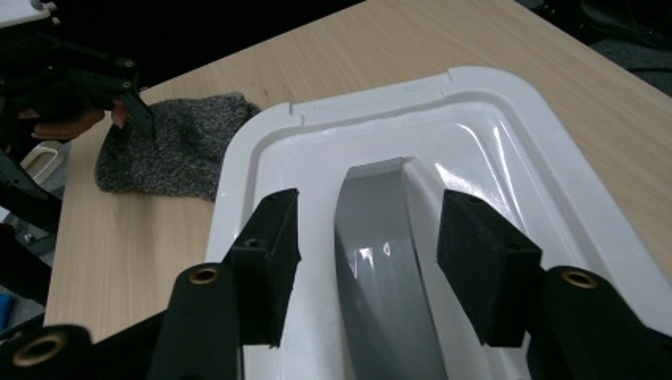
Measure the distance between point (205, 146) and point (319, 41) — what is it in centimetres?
22.5

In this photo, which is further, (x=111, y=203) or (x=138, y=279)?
(x=111, y=203)

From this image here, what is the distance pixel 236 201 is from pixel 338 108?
0.263ft

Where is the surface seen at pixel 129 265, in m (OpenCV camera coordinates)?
(-0.196, 0.072, 0.325)

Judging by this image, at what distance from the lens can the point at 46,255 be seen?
1.208 m

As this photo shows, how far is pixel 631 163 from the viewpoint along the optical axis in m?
0.284

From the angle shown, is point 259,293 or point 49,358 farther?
point 259,293

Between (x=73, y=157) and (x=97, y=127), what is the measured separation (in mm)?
52

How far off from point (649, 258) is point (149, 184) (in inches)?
15.03

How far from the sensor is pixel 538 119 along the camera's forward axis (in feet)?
0.552

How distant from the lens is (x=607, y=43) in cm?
134.0

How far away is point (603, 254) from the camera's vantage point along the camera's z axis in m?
0.124

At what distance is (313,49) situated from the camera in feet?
1.523

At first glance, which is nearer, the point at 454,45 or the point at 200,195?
the point at 200,195

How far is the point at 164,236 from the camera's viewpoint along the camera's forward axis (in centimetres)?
33.6

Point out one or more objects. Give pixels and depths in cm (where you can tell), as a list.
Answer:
- grey fuzzy cloth (170,149): 34.7 cm
- white lid (507,135)

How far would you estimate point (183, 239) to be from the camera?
1.081 ft

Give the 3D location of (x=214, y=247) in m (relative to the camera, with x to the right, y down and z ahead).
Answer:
(-0.054, 0.026, 0.155)
